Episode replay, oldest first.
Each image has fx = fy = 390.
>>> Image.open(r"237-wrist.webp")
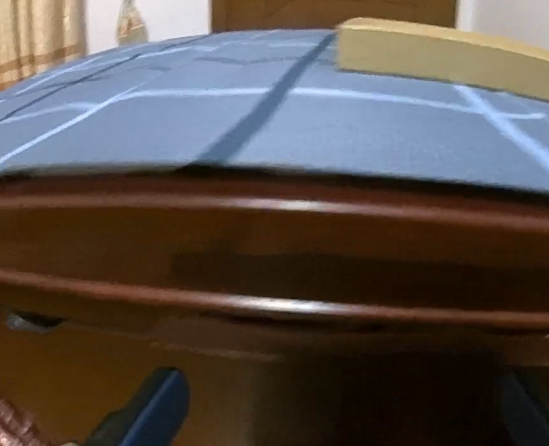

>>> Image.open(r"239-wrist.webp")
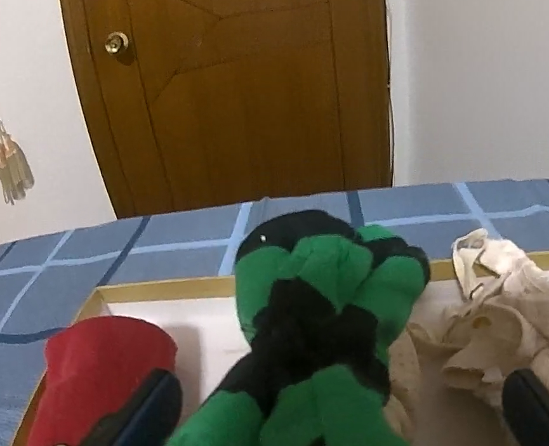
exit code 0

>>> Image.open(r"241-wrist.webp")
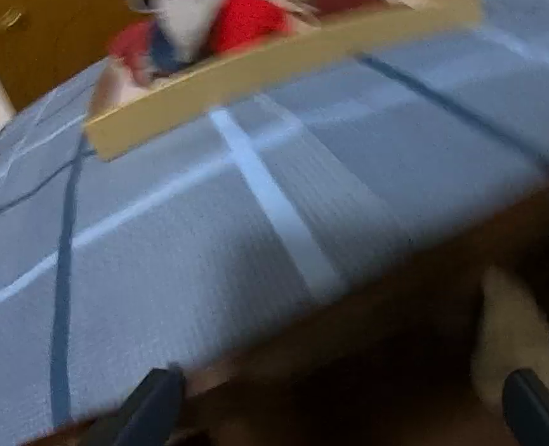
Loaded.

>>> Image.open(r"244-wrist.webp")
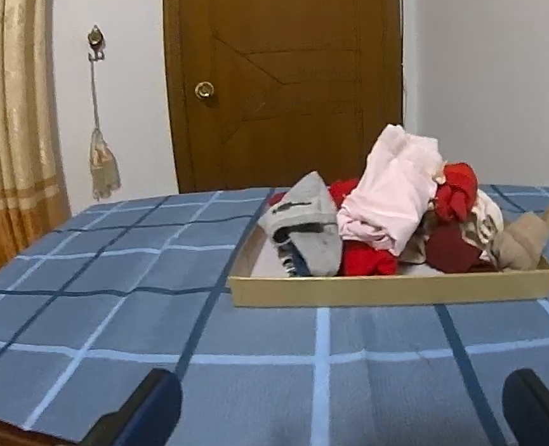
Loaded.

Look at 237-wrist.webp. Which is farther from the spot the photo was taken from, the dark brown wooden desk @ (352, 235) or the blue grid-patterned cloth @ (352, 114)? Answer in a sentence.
Between the blue grid-patterned cloth @ (352, 114) and the dark brown wooden desk @ (352, 235), the one that lies farther from the camera is the blue grid-patterned cloth.
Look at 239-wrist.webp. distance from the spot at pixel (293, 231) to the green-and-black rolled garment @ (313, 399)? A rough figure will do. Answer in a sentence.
The Euclidean distance from the spot at pixel (293, 231) to the green-and-black rolled garment @ (313, 399) measures 3 inches.
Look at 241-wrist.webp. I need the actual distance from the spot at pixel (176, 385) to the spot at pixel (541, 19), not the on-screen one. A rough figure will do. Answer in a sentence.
The straight-line distance between the spot at pixel (176, 385) and the spot at pixel (541, 19) is 14 inches.
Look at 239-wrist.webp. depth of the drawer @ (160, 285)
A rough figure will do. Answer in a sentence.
The drawer @ (160, 285) has a depth from the camera of 9 inches.
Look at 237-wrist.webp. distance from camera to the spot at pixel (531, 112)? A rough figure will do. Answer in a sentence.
The spot at pixel (531, 112) has a depth from the camera of 7 inches.
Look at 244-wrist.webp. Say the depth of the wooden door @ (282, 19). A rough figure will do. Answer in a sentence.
Measured from the camera, the wooden door @ (282, 19) is 50 inches away.
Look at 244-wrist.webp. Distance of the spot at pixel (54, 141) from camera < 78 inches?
Yes
